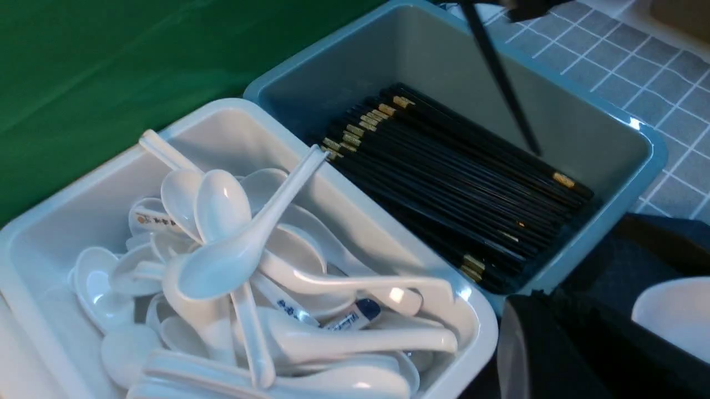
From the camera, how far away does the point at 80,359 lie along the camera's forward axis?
31.2cm

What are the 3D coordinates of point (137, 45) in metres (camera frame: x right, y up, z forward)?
(-0.159, 0.117, 0.365)

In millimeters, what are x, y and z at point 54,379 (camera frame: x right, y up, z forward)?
(-177, -102, 294)

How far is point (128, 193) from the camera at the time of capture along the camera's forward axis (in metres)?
0.415

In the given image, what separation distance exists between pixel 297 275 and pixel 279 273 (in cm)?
1.4

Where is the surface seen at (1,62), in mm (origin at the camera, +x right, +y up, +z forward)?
(-219, 89, 308)

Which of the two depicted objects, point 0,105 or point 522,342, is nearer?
point 522,342

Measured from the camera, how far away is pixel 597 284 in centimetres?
45.2

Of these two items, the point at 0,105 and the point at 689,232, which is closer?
the point at 0,105

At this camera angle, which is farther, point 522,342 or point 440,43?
point 440,43

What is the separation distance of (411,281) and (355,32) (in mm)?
272

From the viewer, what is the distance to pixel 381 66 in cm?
55.9

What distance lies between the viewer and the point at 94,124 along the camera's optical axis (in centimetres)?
37.9

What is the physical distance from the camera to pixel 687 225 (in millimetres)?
458

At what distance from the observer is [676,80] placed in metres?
0.612

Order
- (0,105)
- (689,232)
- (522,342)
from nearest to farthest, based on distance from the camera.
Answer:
(522,342) < (0,105) < (689,232)

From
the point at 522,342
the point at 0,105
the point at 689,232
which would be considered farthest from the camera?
the point at 689,232

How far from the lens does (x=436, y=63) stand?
0.542 metres

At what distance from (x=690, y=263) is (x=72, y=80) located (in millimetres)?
521

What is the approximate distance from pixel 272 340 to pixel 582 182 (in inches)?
13.11

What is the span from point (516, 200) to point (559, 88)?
0.360 ft

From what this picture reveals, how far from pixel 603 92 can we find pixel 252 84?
1.364 feet

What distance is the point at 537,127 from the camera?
0.495m
